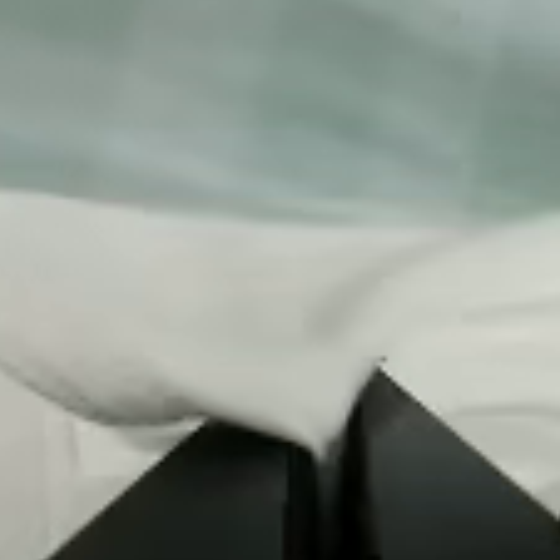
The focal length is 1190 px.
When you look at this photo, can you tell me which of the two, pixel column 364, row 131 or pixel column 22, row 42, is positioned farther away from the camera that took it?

pixel column 364, row 131

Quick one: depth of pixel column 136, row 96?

294 millimetres

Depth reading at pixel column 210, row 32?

304 millimetres

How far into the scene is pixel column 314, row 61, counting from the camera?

321 millimetres

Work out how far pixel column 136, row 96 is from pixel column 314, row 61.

54 millimetres

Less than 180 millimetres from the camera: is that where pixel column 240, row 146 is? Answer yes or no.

no

